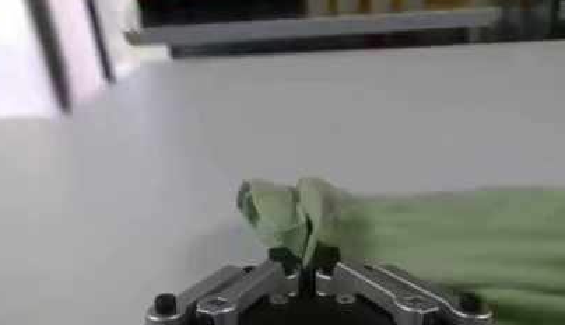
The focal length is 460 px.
Question: the point at column 116, row 0 further from lens than the point at column 41, row 229
Answer yes or no.
Answer: Yes

Question: Is the point at column 287, row 59 less than 300 millimetres away from where the picture was taken? Answer yes or no.
Answer: No

Question: In this picture, how far from the camera is the point at column 477, row 205? Give it in mm. No need to be exact. Don't use digits.
Answer: Two hundred eighty-five millimetres

Question: Is the point at column 58, row 2 at a shallower depth than the point at column 530, row 97? Answer yes or no.
Answer: No

Question: Estimate the true distance between the point at column 116, row 0 and the point at column 530, row 97. Give it in mm. No need to be exact. Don't use digits.
Answer: One thousand six hundred ninety-five millimetres

Question: please estimate depth for the point at column 217, row 48
Give it in mm. No need to be exact. Don't use digits.
Answer: One thousand three hundred forty-one millimetres

Question: So how far is the point at column 287, row 59 from the point at column 217, row 48? Give it in mm. No need to be exact. Don't use digits.
Answer: Eight hundred twenty-six millimetres

